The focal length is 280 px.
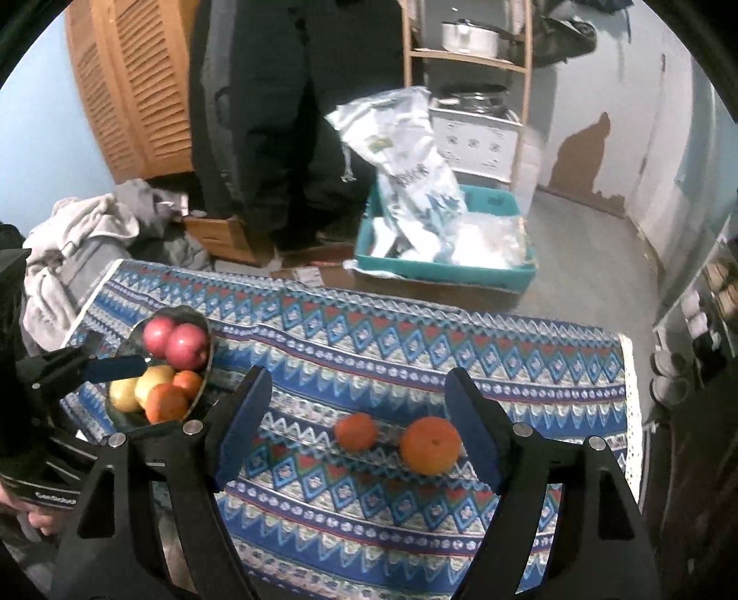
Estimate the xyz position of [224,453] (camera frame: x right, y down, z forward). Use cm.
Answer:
(-3.8, 4.5, 6.7)

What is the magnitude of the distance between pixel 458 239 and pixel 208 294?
486 mm

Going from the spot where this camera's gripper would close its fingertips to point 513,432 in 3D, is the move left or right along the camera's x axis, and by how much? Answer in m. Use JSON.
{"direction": "right", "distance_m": 0.047}

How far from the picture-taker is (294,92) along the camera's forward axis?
0.441 m

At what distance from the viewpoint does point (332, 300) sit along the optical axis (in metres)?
0.421

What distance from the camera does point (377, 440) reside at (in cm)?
31.5

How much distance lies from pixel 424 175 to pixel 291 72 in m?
0.354

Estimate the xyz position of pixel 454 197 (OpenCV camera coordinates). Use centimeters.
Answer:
(22.0, -23.0, 59.1)

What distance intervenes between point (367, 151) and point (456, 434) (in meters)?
0.463

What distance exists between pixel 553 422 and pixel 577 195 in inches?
61.32

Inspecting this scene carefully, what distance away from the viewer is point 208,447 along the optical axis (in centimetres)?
6.7

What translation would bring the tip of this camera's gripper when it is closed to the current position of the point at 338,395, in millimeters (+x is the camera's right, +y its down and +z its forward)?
(-24, 88, 222)

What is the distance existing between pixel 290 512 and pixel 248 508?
0.168ft

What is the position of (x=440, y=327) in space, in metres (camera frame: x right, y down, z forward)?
(0.115, 0.039, 0.377)

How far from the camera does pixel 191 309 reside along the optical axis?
40.5 cm

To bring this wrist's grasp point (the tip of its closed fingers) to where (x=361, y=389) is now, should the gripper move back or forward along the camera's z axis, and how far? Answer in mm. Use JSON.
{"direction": "forward", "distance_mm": 226}

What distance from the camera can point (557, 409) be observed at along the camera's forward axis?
0.973ft

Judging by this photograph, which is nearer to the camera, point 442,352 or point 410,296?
point 442,352

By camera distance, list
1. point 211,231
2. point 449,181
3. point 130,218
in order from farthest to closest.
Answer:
point 211,231 > point 130,218 > point 449,181

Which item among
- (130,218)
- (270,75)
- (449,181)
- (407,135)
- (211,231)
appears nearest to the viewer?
(270,75)

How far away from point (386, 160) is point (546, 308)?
756 mm

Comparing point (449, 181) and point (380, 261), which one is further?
point (449, 181)

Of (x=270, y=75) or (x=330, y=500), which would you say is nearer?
(x=330, y=500)

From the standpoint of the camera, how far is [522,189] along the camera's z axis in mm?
909

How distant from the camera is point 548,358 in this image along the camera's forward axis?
0.334 m

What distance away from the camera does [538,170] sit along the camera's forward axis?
32.25 inches

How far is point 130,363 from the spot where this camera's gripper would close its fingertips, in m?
0.180
